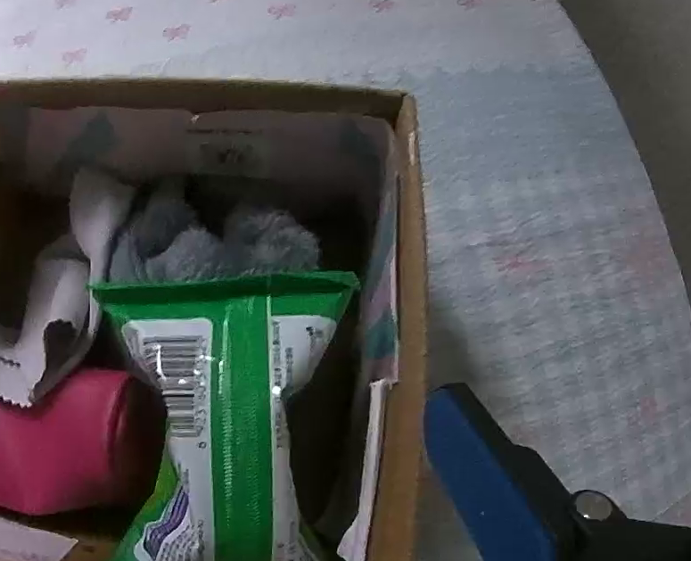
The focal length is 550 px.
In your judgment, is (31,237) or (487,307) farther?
(487,307)

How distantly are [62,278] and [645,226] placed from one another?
0.29 meters

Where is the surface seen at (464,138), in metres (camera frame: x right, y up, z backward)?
(0.063, 0.070, -0.270)

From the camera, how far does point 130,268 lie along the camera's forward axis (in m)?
0.17

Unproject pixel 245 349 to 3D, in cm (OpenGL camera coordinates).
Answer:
(-2.4, -1.7, -13.2)

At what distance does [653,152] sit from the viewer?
40.8 centimetres

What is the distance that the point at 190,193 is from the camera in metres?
0.19

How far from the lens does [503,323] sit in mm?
248

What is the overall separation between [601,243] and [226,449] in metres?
0.22

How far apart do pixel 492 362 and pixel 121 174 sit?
0.18m

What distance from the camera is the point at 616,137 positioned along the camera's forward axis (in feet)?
0.94

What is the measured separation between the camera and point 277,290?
144 mm

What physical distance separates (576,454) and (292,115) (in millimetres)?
198

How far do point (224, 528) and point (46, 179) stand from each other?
6.14 inches

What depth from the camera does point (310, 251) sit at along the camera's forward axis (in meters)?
0.17

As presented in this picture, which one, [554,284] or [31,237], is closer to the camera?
[31,237]

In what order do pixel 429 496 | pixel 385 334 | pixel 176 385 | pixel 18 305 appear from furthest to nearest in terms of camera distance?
pixel 429 496, pixel 18 305, pixel 385 334, pixel 176 385

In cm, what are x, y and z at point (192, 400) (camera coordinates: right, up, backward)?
(-3.6, -2.9, -12.6)

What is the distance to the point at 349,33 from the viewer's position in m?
0.28

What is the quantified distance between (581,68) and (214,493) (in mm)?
304

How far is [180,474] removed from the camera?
12.3cm

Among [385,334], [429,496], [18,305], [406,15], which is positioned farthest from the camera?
[406,15]

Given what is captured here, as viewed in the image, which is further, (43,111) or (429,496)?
(429,496)
